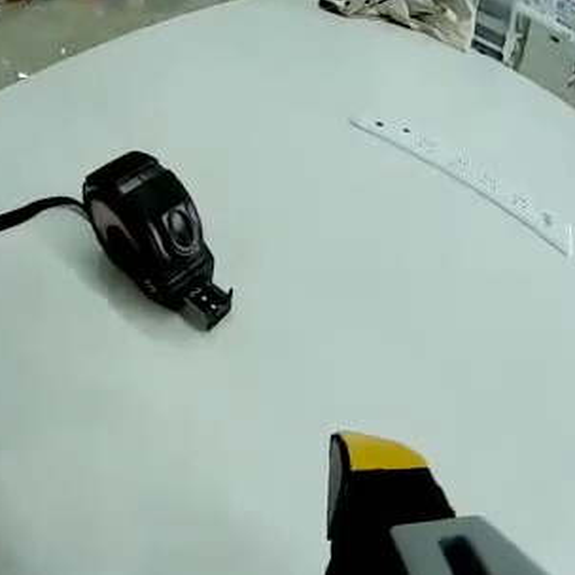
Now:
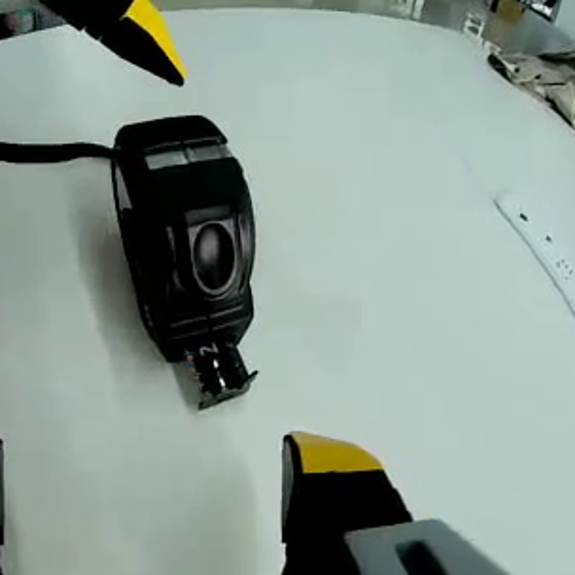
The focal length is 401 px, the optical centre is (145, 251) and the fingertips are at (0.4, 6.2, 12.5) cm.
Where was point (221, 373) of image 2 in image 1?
[211, 301]
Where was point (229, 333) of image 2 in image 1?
[204, 276]
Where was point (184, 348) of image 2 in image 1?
[182, 297]
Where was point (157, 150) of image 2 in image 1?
[124, 180]
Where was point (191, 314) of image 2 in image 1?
[178, 272]
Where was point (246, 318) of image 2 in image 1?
[210, 262]
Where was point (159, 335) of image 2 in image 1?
[162, 295]
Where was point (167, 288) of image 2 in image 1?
[160, 258]
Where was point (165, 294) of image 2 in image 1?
[160, 262]
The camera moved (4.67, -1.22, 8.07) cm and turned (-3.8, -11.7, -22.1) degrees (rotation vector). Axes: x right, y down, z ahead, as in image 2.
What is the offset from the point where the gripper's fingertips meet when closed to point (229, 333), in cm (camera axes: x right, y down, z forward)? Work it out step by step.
Same point in image 1: (204, 276)
Lens distortion: small
With the camera's turn undone = (204, 276) rotated by (3.8, 11.7, 22.1) degrees = (279, 288)
Shift in x = 279 - 229 = 50 px
Pixels from centre = 279 - 145 = 134 px
Depth = (focal length * move right - pixels from centre * move ahead) / shift = (401 * 4.67 - 134 * 8.07) / 50 = (1872.67 - 1081.38) / 50 = 791.29 / 50 = 15.8 cm
Right of the camera = (x - centre x) * depth / focal length = (229 - 145) * 15.8 / 401 = 3.3 cm
Down from the camera = (y - centre y) * depth / focal length = (333 - 251) * 15.8 / 401 = 3.2 cm
Offset = (right, down, depth) - fingertips = (3.3, 3.2, 15.8) - (0.4, 6.2, 12.5) = (2.9, -3.0, 3.3) cm
If I closed now, would that point be between the fingertips? no
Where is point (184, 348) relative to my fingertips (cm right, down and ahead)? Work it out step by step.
Same point in image 1: (182, 297)
Lens distortion: small
With the camera's turn undone = (182, 297) rotated by (3.8, 11.7, 22.1) degrees = (249, 299)
Shift in x = 249 - 184 = 65 px
Pixels from centre = 249 - 145 = 104 px
Depth = (focal length * move right - pixels from centre * move ahead) / shift = (401 * 4.67 - 104 * 8.07) / 65 = (1872.67 - 839.28) / 65 = 1033.39 / 65 = 15.9 cm
Right of the camera = (x - centre x) * depth / focal length = (184 - 145) * 15.9 / 401 = 1.5 cm
Down from the camera = (y - centre y) * depth / focal length = (348 - 251) * 15.9 / 401 = 3.8 cm
Offset = (right, down, depth) - fingertips = (1.5, 3.8, 15.9) - (0.4, 6.2, 12.5) = (1.1, -2.4, 3.4) cm
If I closed now, would that point be between the fingertips? no
